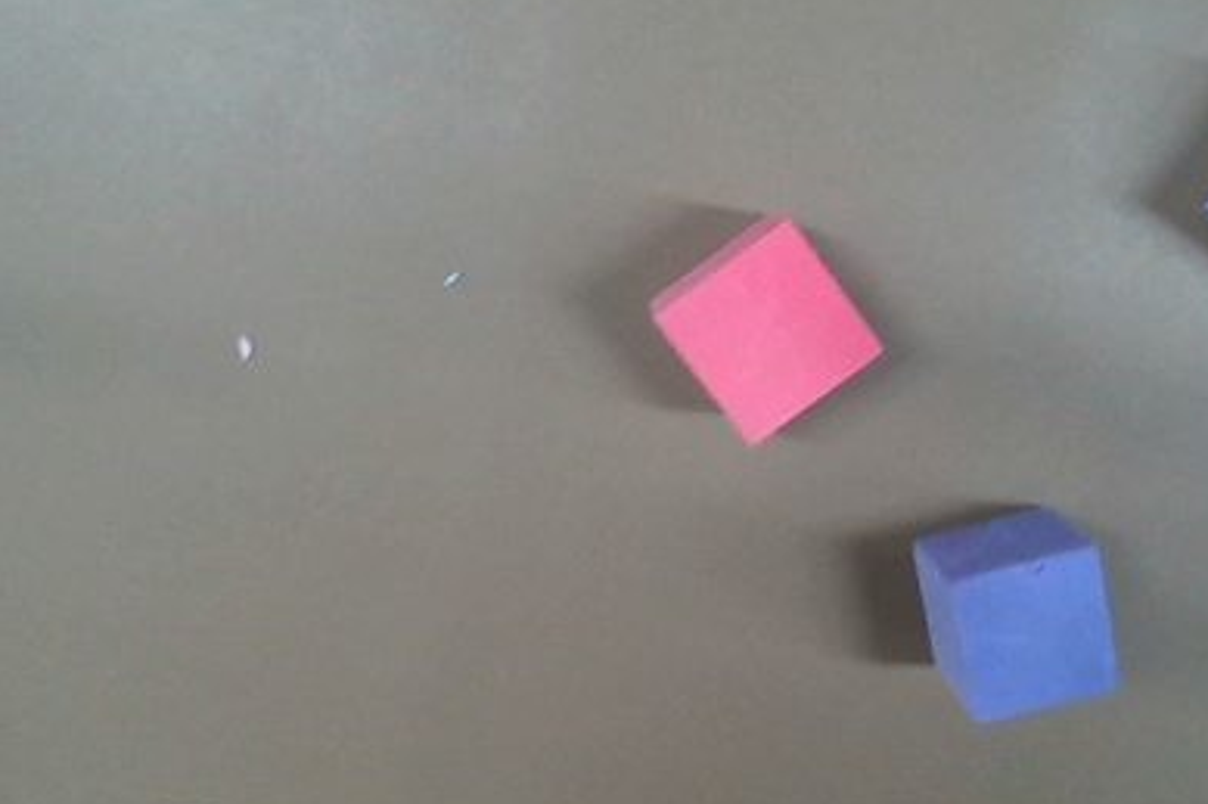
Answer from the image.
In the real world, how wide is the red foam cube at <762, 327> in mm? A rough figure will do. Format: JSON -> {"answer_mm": 60}
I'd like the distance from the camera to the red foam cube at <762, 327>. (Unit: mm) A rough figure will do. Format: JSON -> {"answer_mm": 433}
